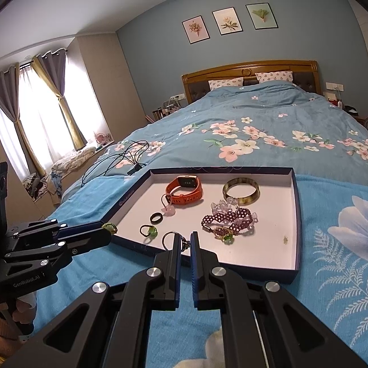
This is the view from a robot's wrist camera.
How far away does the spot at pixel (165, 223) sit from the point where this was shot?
I'd estimate 27 cm.
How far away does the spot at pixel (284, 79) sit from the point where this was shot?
I'd estimate 139 cm.
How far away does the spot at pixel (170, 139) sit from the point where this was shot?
I'd estimate 97 cm.
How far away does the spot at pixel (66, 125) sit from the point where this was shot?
I'd estimate 206 cm.
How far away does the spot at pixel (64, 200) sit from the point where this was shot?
I'd estimate 89 cm.
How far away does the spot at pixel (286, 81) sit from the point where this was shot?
I'd estimate 137 cm.
